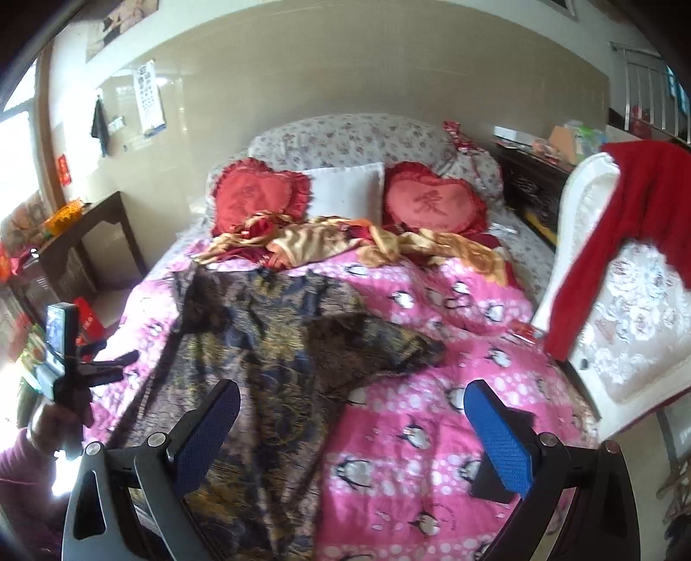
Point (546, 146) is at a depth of 86.9 centimeters.
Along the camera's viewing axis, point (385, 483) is 30.3 centimeters out.
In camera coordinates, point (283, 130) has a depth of 94.8 centimeters.
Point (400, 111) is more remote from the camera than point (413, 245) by 40.5 centimeters.
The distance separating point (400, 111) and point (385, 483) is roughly 148.1 centimeters.
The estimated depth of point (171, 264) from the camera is 75.3 centimeters.
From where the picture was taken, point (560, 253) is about 44.2 centimeters away.
